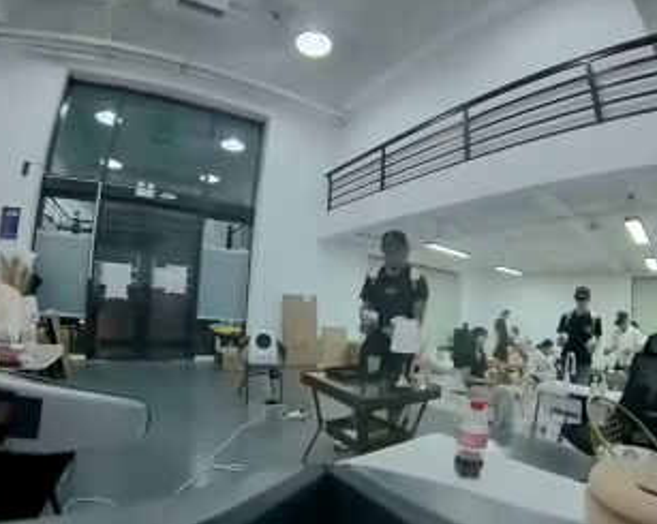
I want to know how far pixel 221,52 is from the camera.
A. 2.3 meters
B. 10.5 meters
C. 4.9 meters
D. 1.1 meters
=> C.
distance from camera to pixel 225,306?
A. 2.6 meters
B. 5.5 meters
=> B.
What distance separates pixel 345,238 from the camera?
A. 3.5 meters
B. 6.0 meters
=> B.
Pixel 341,150 or pixel 223,78, farther from camera?
A. pixel 223,78
B. pixel 341,150
=> B.
